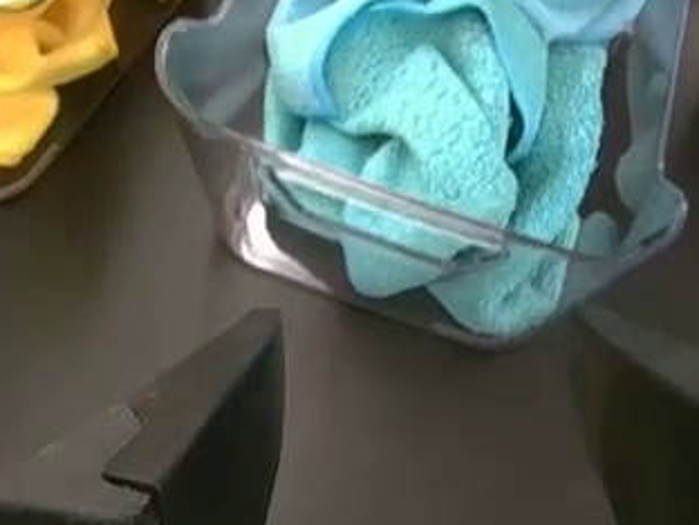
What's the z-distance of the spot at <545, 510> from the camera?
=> 10.9 inches.
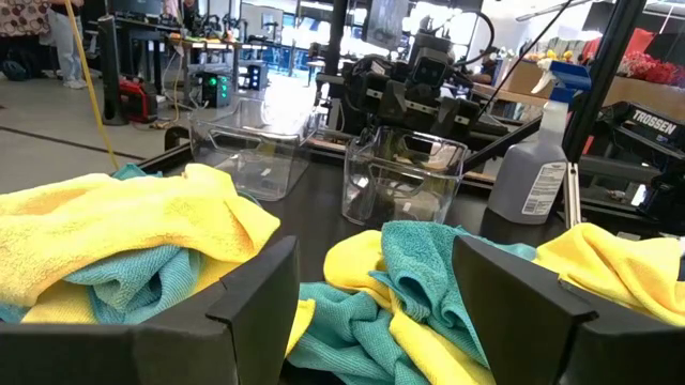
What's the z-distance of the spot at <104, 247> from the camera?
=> 9.1 inches.
